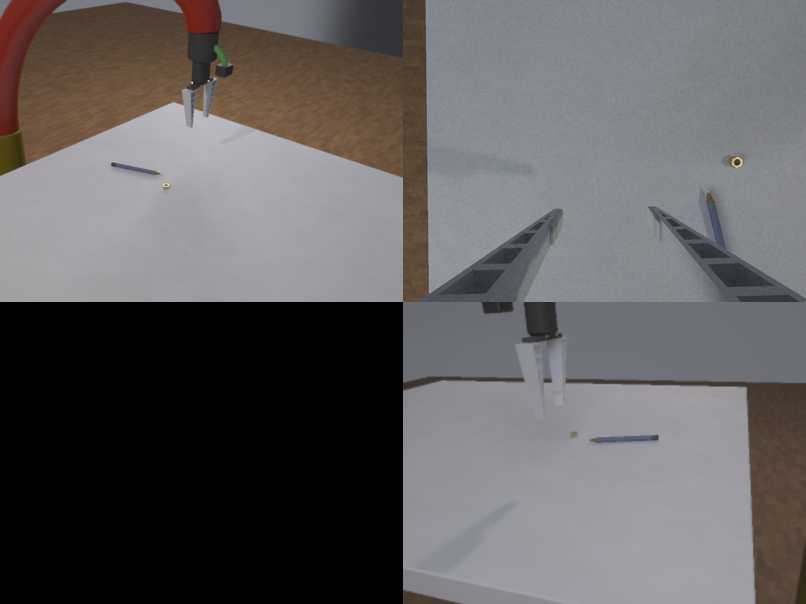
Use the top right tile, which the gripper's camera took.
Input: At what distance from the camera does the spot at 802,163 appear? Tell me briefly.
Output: 0.218 metres or so.
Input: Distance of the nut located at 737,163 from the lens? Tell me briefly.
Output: Approximately 0.216 metres.
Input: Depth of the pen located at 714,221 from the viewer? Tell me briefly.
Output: Looks like 0.215 metres.
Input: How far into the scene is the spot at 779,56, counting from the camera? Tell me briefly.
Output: About 0.209 metres.
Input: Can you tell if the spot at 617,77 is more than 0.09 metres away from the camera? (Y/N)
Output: Y
